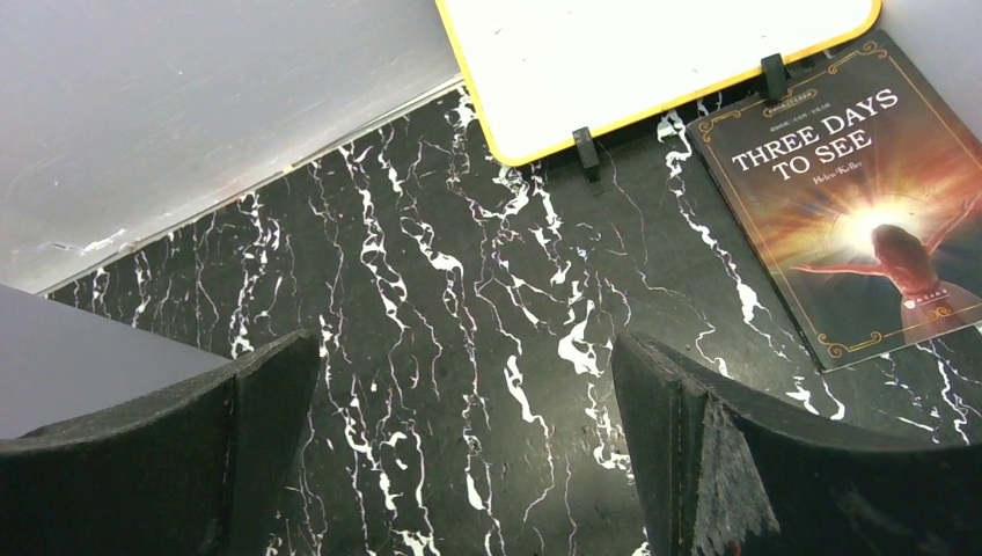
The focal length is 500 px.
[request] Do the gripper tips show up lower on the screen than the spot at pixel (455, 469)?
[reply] no
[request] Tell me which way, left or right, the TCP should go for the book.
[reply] right
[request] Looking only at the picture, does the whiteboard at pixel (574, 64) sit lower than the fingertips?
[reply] no
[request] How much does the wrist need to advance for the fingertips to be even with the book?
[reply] approx. 8.0 inches
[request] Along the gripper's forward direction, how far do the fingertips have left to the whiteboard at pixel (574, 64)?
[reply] approx. 11.7 inches
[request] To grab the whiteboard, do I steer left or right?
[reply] right
